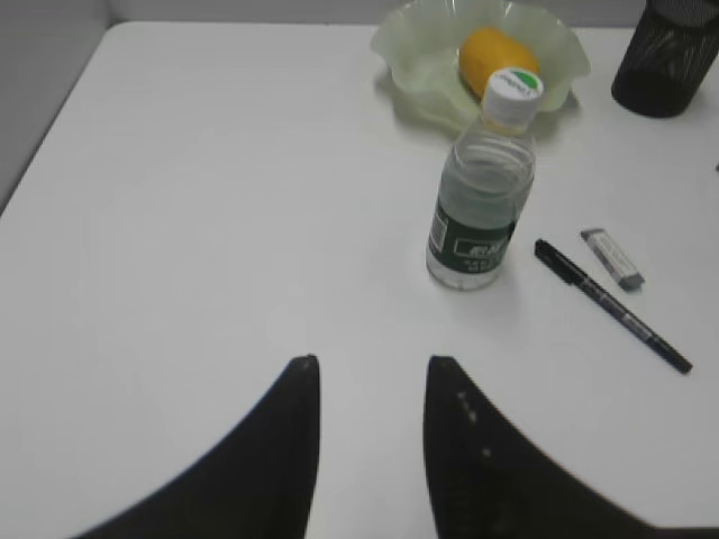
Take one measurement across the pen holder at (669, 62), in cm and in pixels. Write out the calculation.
Physical span ≈ 7.4 cm
Opposite edges: (632, 38), (708, 70)
Span in the image = √((708 − 632)² + (70 − 38)²) = 82 px
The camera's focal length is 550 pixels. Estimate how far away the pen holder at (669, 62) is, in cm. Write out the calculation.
Depth = focal length × physical span / span in the image = 550 × 7.4 / 82 = 49.6 cm
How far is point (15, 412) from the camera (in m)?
0.35
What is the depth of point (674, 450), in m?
0.34
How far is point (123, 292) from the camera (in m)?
0.41
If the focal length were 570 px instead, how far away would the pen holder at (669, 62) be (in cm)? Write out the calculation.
Depth = focal length × physical span / span in the image = 570 × 7.4 / 82 = 51.4 cm
